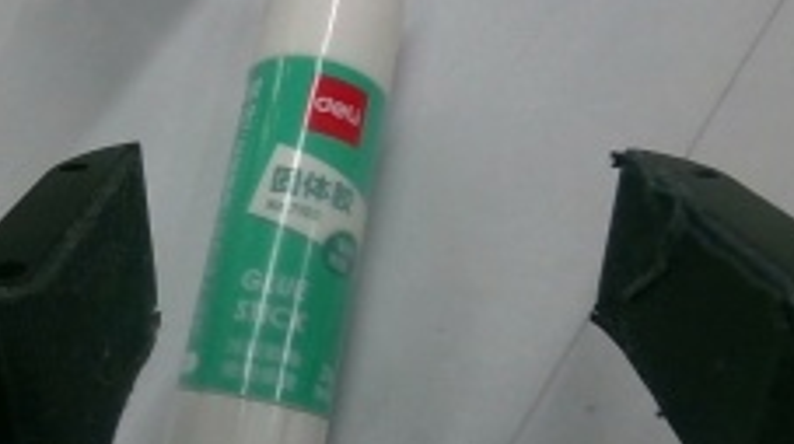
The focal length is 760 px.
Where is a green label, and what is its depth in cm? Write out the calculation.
Position in the image: (295, 228)
Opposite edges: (256, 397), (321, 61)
Size in pixels = √((321 − 256)² + (397 − 61)²) = 342 px
True size ≈ 5.6 cm
Distance from the camera = focal length × true size ÷ size in pixels = 760 × 5.6 ÷ 342 = 12.4 cm
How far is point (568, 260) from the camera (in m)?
0.14
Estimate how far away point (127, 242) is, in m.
0.10
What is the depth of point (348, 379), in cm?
13.7
